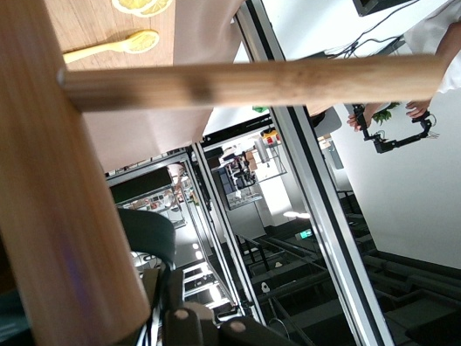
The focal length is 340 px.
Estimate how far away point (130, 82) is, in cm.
7.4
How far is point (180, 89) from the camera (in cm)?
7.3
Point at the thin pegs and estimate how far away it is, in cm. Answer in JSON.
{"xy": [251, 81], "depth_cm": 7.1}
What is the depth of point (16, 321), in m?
0.107
